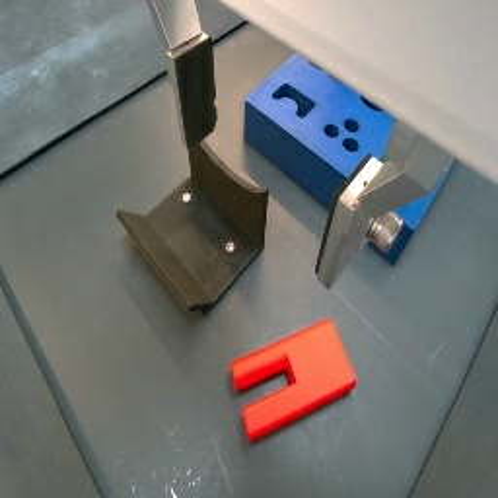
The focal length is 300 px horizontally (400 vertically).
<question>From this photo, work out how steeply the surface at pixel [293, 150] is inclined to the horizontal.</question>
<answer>90 degrees</answer>
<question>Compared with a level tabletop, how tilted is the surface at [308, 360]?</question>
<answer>0 degrees</answer>
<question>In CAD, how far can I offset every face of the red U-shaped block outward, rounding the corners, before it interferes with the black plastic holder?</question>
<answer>4.9 cm</answer>
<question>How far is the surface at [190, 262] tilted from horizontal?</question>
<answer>1 degree</answer>
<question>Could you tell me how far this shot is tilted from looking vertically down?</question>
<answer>34 degrees</answer>
